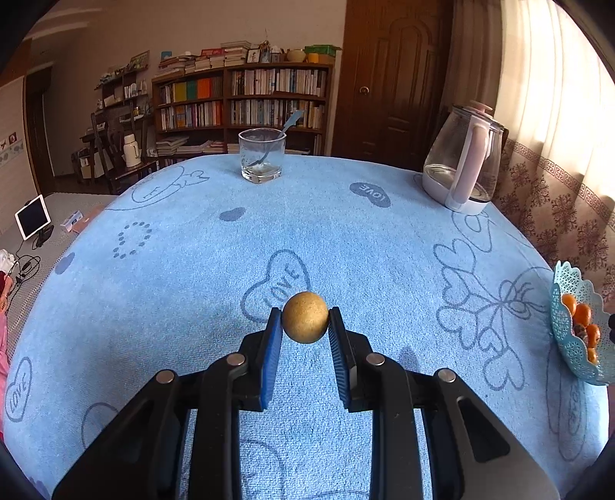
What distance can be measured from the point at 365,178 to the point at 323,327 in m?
0.349

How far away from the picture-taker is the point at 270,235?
0.251 metres

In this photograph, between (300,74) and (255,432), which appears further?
(300,74)

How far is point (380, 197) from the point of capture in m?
0.351

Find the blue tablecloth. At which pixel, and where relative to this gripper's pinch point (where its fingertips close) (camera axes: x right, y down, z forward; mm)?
(192, 276), offset (-104, -13, 69)

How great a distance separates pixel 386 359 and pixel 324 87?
1.826 metres

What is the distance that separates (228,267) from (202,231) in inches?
2.60

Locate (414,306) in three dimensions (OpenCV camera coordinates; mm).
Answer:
(100, 49, 199)

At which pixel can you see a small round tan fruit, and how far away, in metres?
[304,324], 0.110 metres

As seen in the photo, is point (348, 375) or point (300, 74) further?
point (300, 74)

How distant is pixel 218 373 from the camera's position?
2.69 inches

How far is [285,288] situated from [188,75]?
2.154m

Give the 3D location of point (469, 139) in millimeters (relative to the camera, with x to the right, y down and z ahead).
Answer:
(259, -180, 275)

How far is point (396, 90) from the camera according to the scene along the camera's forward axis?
4.745 feet

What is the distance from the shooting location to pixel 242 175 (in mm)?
373

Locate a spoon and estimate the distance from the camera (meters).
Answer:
[293, 120], 0.295 meters

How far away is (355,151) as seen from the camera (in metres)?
1.832

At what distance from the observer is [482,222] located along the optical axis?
33.8cm

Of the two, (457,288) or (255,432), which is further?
(457,288)

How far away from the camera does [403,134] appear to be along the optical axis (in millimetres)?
1655

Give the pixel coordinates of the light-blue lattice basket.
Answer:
(565,346)

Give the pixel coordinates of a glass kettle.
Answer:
[461, 162]
